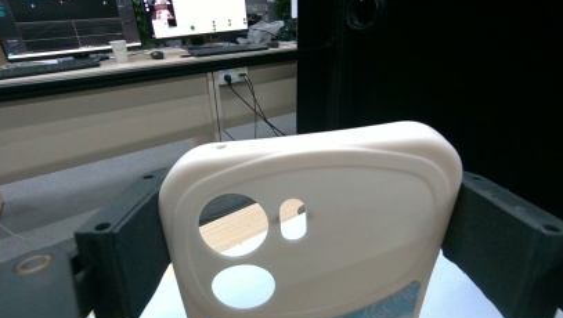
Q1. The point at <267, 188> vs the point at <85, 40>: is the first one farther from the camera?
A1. no

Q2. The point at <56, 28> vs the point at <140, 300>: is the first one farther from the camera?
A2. yes

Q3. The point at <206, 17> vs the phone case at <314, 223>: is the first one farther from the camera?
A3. yes

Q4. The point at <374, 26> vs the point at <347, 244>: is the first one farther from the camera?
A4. yes

